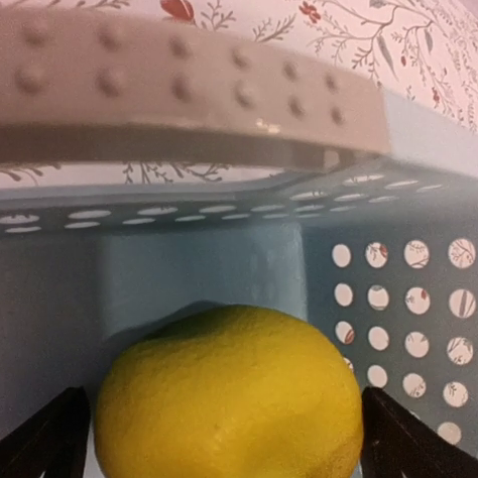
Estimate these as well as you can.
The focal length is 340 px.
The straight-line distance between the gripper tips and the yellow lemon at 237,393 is 3 centimeters.
